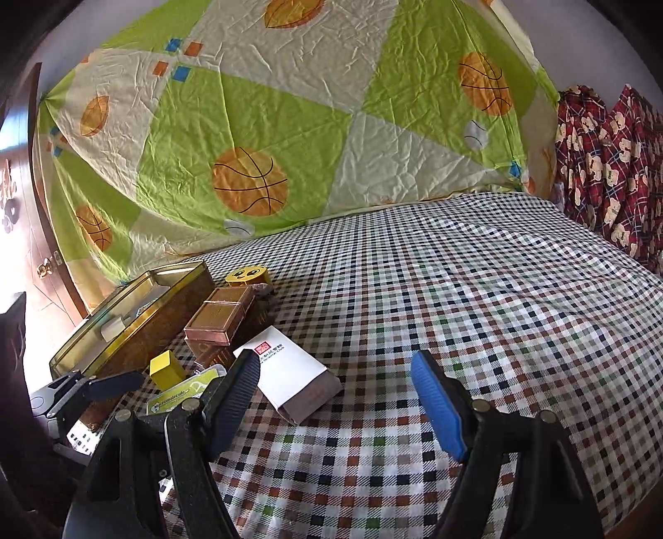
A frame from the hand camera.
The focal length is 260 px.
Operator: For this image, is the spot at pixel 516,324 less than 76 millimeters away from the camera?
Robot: Nope.
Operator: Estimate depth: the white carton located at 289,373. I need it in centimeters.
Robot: About 15.0 centimeters from the camera.
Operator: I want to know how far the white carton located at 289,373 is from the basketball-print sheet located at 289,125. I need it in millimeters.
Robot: approx 443 millimeters
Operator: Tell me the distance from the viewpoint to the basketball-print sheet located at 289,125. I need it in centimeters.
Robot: Roughly 40.7 centimeters.
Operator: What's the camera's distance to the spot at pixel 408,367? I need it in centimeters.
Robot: 16.4 centimeters, roughly.
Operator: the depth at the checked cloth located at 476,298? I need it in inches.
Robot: Approximately 8.1 inches.
